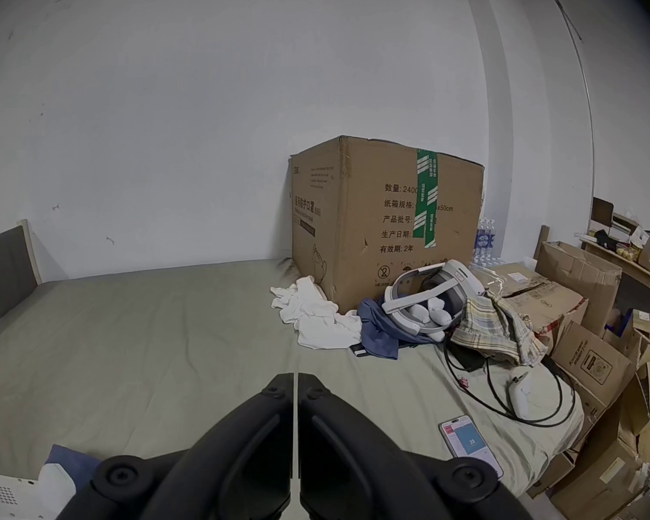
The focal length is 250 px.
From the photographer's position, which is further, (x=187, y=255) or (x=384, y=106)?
(x=384, y=106)

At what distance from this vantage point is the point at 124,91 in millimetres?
706

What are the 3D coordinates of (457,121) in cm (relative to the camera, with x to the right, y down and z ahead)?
(91.4, -93.1, 136.4)

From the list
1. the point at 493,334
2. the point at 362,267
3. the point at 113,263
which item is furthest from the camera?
the point at 113,263

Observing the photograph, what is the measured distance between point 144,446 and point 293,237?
39.82 inches

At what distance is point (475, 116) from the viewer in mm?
1399

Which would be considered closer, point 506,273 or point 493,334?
point 493,334

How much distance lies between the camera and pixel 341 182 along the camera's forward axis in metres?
0.581

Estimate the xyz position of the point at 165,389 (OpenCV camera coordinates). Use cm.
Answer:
(-31.4, 25.9, 37.6)

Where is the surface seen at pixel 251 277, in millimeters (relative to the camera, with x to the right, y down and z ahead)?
(-291, 70, 950)

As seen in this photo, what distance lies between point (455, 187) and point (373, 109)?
2.447ft

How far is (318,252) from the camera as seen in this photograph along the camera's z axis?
80.2 cm

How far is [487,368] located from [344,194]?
1.825 feet

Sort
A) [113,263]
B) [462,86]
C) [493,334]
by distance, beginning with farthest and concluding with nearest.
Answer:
[462,86] > [113,263] > [493,334]

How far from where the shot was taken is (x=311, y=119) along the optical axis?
1.071m

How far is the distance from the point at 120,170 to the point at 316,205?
3.075 feet

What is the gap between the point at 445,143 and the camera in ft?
4.521

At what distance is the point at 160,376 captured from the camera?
0.407m

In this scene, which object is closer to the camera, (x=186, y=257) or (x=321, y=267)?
(x=321, y=267)

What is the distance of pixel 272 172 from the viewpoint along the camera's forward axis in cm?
109.4

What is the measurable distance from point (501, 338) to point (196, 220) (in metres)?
1.224

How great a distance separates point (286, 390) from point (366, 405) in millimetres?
397

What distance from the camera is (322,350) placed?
1.823 ft
